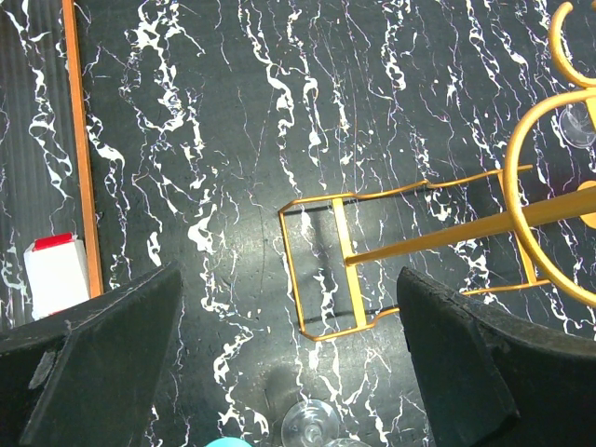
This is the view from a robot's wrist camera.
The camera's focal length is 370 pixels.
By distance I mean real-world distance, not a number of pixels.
Distance of pixel (x=93, y=83) relative to pixel (x=480, y=392)?
0.480 m
Distance of pixel (x=410, y=421) relative to pixel (x=75, y=196)?
0.466 m
Distance of pixel (x=527, y=38) relative to pixel (x=20, y=231)?
0.750 m
Tell me which of pixel (x=410, y=421) and pixel (x=50, y=275) is more distant from the lens.
pixel (x=410, y=421)
camera to pixel (x=75, y=196) distance pls
0.396 m
Compared with pixel (x=527, y=38), is pixel (x=93, y=83) farther from the camera? Yes or no?
no
which is deeper pixel (x=480, y=392) or pixel (x=20, y=231)
pixel (x=20, y=231)
